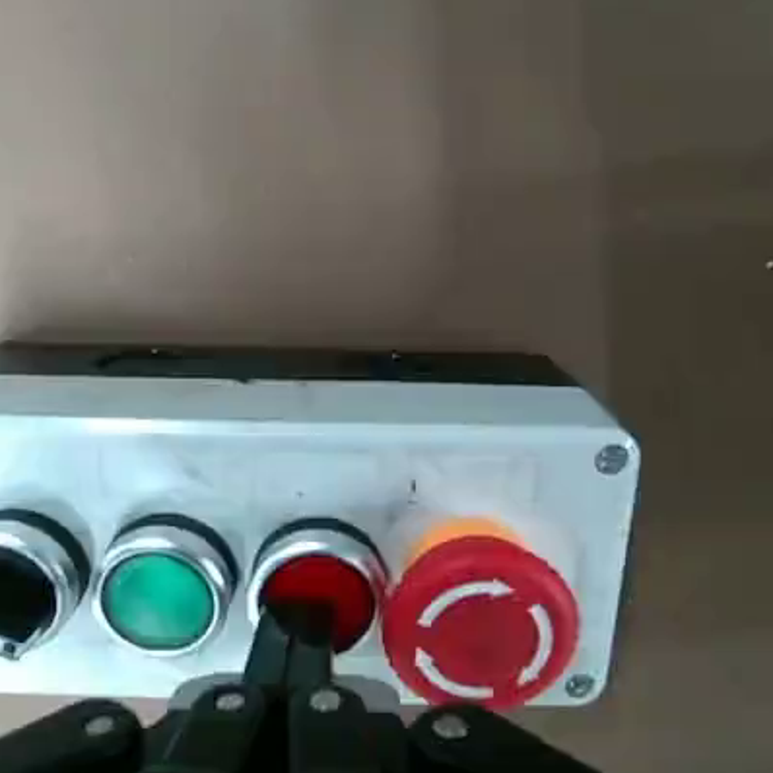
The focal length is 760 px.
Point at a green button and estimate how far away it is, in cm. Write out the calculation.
Position in the image: (154, 599)
Opposite edges: (101, 602), (212, 602)
Apparent span = 212 − 101 = 111 px
Physical span ≈ 2.3 cm
Distance from the camera = focal length × physical span / apparent span = 760 × 2.3 / 111 = 15.7 cm
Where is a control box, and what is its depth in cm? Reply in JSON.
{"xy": [90, 511], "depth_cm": 16.4}
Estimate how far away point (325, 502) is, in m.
0.162
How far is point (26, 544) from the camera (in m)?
0.157
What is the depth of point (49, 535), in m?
0.160
